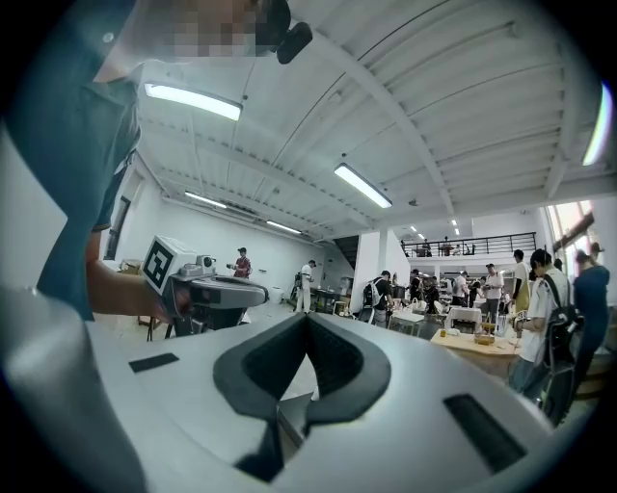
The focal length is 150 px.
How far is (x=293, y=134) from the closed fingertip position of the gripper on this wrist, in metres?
2.03

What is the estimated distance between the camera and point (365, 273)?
395.1 centimetres

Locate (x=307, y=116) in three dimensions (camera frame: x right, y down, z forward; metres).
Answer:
(-0.022, -1.383, 1.277)

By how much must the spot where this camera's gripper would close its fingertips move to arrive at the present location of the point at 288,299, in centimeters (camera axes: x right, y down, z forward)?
(-73.3, 200.7, 496.1)

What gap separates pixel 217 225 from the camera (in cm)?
424.8

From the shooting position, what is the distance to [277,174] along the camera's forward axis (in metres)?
2.30

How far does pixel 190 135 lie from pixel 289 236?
3.72 m

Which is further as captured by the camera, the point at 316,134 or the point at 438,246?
the point at 438,246

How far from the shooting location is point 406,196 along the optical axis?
2.29 metres

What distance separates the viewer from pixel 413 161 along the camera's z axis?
1.51m

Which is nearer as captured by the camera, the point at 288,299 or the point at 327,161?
the point at 327,161

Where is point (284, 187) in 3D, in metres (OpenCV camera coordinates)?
(-0.499, -1.163, 2.868)

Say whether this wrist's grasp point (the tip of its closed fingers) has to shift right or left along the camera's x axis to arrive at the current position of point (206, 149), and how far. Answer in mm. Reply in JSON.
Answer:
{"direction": "left", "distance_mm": 1557}

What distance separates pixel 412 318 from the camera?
2.06 metres

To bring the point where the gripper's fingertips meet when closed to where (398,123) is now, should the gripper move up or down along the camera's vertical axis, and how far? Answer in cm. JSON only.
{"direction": "up", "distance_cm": 116.5}

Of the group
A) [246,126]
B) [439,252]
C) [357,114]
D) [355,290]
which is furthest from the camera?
[439,252]

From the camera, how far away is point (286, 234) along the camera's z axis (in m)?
4.76

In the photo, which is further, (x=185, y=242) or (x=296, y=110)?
(x=185, y=242)

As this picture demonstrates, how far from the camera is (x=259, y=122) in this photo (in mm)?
1412

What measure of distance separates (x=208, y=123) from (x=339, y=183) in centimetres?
222.6

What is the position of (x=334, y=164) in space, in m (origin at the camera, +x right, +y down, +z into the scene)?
(0.367, -1.169, 1.969)

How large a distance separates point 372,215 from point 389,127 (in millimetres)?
2303

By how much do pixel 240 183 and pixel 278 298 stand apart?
380.2cm

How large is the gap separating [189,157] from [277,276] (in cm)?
415.6

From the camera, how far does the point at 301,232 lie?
14.853 ft

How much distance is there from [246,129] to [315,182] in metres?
1.42

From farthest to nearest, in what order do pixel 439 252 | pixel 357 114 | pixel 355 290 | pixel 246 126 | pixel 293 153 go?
pixel 439 252 → pixel 355 290 → pixel 293 153 → pixel 246 126 → pixel 357 114
